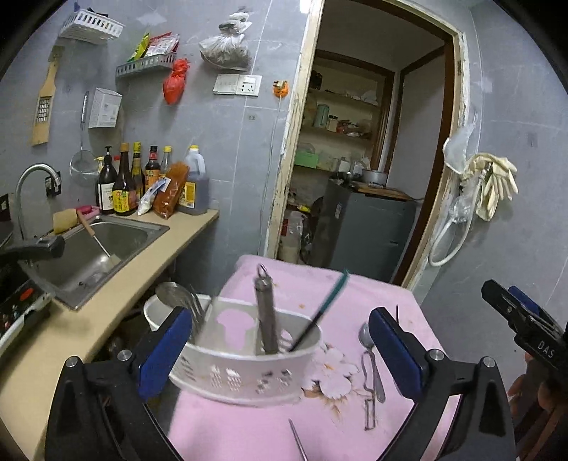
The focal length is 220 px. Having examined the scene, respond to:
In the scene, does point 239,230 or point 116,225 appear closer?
point 116,225

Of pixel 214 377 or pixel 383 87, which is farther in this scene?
pixel 383 87

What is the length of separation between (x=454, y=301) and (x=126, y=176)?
1.386 m

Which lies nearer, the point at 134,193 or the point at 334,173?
the point at 134,193

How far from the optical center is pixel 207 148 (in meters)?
0.720

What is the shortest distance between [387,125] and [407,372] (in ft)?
6.942

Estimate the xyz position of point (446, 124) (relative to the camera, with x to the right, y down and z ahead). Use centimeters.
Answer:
(75.5, -55.9, 65.6)

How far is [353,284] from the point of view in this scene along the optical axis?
50.6cm

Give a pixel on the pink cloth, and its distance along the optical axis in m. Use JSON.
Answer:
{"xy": [319, 294], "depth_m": 0.456}

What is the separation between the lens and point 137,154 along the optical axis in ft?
2.221

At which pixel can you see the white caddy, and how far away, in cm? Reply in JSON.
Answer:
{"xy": [245, 357], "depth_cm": 17.2}

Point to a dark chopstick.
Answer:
[319,311]

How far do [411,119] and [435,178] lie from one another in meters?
0.853

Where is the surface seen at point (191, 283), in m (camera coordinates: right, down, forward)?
(-0.427, 0.173, 0.972)

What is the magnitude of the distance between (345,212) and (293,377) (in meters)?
1.056

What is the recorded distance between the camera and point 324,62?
4.803 feet

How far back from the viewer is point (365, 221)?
116.5cm

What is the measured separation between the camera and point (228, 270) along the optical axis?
0.933 meters

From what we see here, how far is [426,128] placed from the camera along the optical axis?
1037 mm

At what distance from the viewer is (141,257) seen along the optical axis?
44.8 cm
